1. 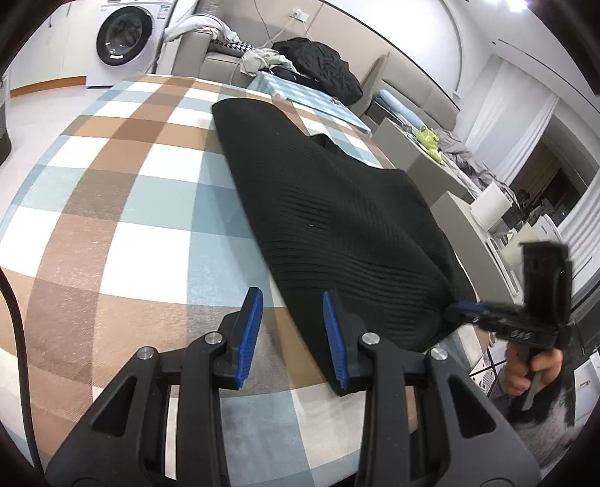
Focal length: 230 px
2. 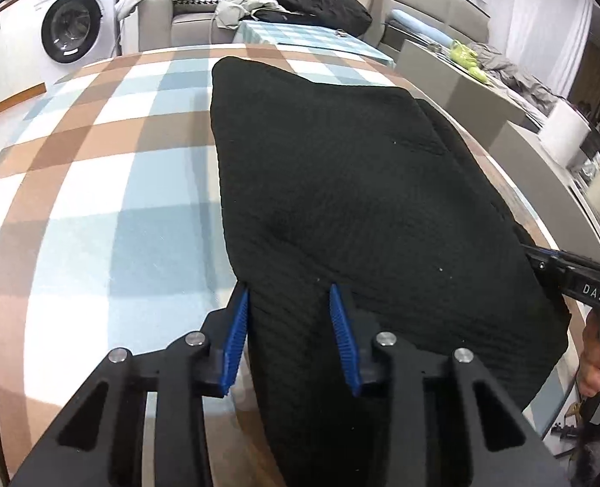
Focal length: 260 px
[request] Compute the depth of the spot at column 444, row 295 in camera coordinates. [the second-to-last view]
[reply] about 22.1 cm
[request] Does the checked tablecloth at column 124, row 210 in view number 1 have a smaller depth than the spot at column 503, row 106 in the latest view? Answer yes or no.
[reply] yes
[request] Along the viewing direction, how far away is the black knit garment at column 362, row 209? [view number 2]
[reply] about 17.9 cm
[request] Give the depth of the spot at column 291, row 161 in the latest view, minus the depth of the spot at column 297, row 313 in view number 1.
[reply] 2.9 cm
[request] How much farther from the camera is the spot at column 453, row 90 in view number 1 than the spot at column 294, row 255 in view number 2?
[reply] 193.9 cm
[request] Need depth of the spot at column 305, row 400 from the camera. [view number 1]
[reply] about 12.4 cm
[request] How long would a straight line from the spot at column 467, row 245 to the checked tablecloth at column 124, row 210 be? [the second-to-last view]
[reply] about 62.7 cm
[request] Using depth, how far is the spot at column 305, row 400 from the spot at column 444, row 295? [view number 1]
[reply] about 19.7 cm
